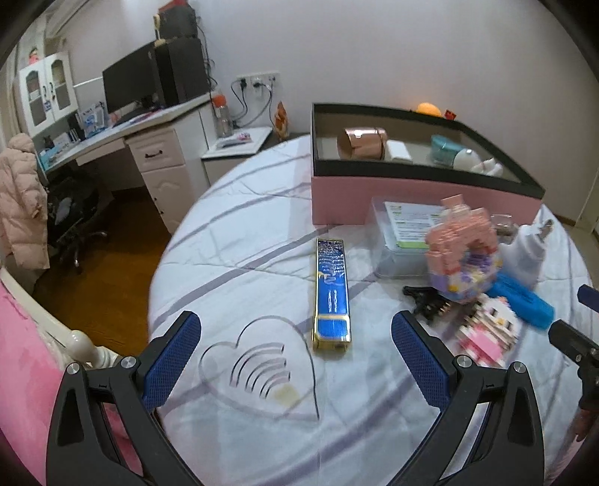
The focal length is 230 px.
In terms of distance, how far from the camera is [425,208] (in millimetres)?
158

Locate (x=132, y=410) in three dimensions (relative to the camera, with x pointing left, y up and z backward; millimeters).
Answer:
(44, -45, -39)

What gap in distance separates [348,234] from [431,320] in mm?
95

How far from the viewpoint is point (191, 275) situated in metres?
0.162

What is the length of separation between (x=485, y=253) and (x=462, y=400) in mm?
101

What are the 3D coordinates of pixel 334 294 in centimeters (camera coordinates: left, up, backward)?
(-2.4, -2.9, -13.2)

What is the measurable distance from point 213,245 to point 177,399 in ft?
0.402

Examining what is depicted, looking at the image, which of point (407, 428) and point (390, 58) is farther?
point (390, 58)

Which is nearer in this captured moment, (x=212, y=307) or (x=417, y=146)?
(x=212, y=307)

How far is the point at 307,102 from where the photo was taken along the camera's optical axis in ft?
3.737

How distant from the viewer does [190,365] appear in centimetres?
11.5

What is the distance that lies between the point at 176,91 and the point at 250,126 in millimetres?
532

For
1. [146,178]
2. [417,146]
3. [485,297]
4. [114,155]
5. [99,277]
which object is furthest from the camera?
[114,155]

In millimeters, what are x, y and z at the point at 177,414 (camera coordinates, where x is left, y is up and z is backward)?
(67, -97, -94)

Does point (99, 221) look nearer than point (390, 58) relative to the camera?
No

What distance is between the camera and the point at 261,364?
0.377 feet

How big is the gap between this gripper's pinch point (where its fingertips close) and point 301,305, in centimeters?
1.3

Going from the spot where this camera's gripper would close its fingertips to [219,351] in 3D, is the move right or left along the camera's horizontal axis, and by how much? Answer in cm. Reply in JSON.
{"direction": "left", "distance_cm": 4.3}

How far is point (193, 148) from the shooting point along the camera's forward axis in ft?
3.193

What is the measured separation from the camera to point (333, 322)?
120mm

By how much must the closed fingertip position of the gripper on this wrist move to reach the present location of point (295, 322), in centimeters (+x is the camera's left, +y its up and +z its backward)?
(-0.1, -1.1, -0.3)

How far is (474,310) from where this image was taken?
0.109m

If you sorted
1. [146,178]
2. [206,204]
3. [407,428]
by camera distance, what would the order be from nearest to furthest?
[407,428] → [206,204] → [146,178]

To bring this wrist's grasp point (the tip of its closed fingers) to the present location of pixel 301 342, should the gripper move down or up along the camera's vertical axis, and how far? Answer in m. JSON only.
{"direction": "down", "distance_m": 0.020}

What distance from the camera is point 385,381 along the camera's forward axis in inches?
4.04

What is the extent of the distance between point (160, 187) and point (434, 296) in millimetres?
1227

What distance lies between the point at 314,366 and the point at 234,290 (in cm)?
7.3
